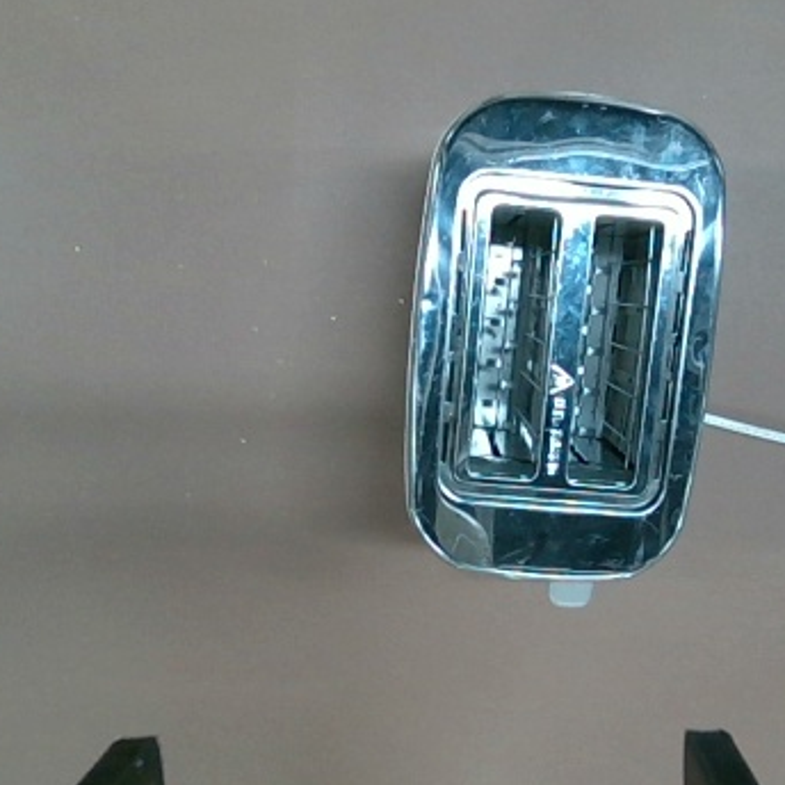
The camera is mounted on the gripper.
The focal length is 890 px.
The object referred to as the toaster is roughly 0.247 metres long.
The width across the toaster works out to 0.158 metres.
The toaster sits 0.457 metres from the camera.
